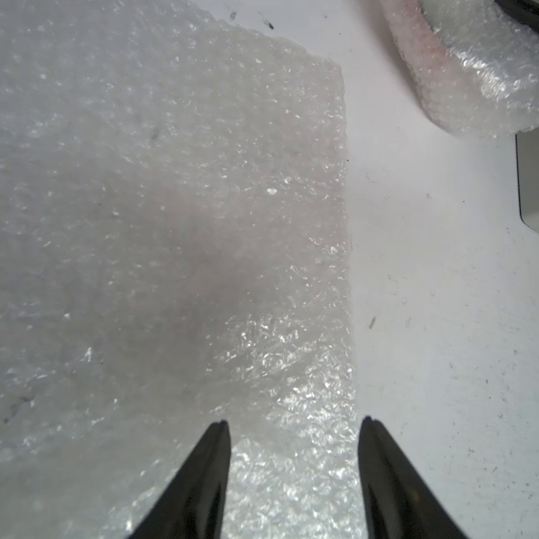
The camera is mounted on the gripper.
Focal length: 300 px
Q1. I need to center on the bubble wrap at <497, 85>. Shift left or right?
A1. right

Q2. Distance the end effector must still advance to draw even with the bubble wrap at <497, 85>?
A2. around 14.2 cm

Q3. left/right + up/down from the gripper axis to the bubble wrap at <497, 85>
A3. 12.1 cm to the right, then 9.6 cm up

